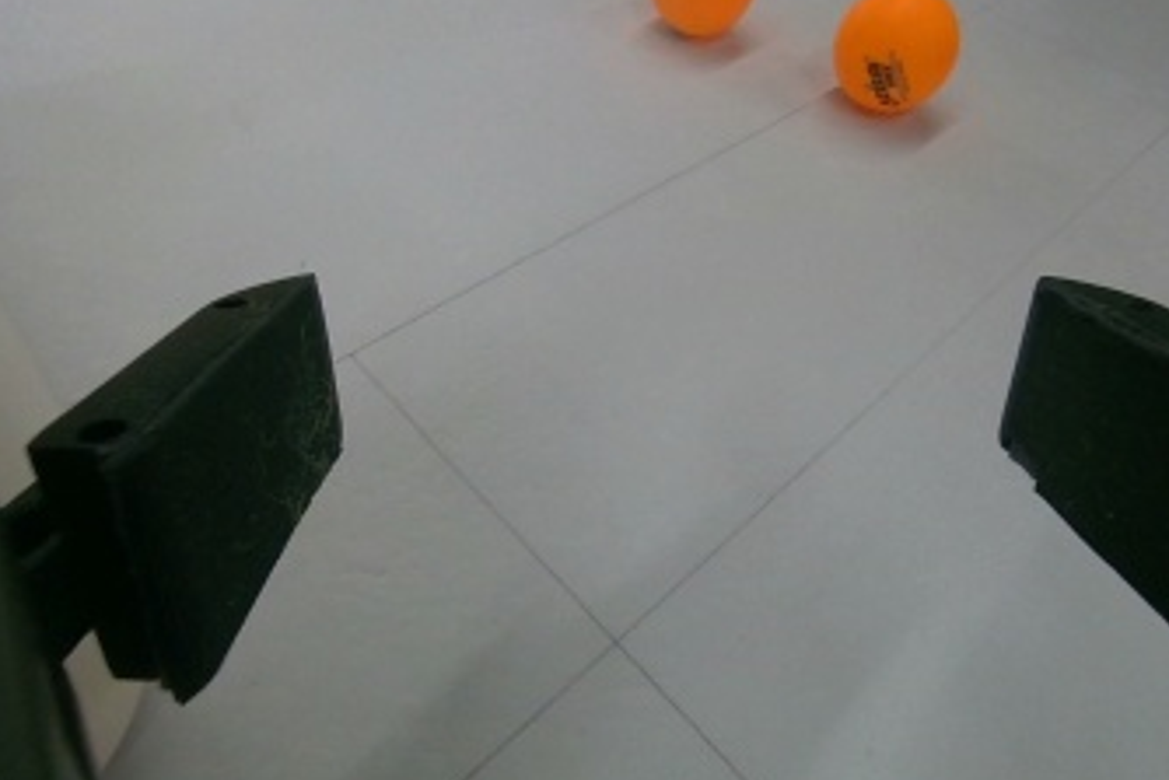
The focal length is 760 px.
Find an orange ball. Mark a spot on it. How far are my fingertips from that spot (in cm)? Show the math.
Where the fingertips would meet: pixel (656, 345), depth ≈ 10.8 cm
Orange ball: pixel (897, 29), depth ≈ 23.7 cm
Ahead = object depth - fingertip depth = 23.7 - 10.8 = 12.9 cm
Right of the fingertips ≈ 8.1 cm
Down from the fingertips ≈ -10.5 cm
Distance = √(ahead² + right² + down²) = √(12.9² + 8.1² + (-10.5)²) = 18.5 cm
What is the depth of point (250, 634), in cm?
13.6
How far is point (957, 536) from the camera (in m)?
0.160
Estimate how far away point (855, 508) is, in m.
0.162
